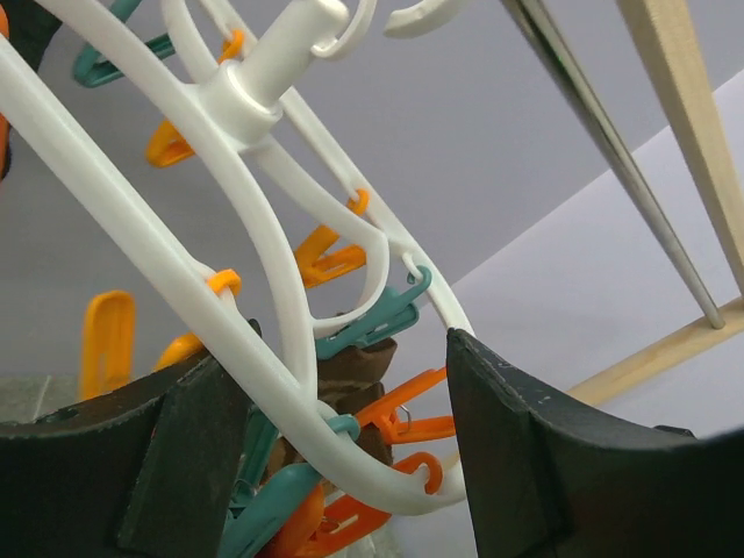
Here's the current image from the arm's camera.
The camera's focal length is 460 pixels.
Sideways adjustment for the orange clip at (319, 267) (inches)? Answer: left: 0.7
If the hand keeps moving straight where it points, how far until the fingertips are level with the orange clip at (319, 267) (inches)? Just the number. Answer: 2.3
